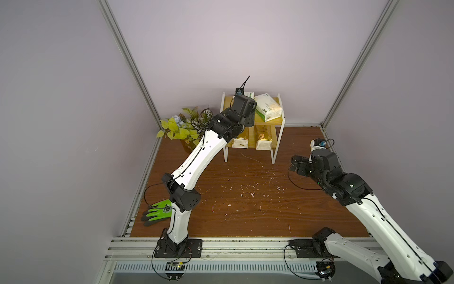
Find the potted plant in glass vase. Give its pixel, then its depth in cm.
(185, 126), 93.7 cm
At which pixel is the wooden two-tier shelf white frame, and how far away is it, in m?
(266, 135), 0.846 m
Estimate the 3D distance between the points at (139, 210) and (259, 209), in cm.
60.7
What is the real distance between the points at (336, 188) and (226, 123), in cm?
35.3
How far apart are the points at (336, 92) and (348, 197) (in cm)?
81.6
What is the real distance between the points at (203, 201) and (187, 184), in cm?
46.0
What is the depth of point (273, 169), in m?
1.009
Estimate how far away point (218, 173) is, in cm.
98.9
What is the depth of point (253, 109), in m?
0.679
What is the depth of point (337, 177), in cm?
50.4
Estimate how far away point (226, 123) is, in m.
0.508
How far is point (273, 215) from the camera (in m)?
0.842
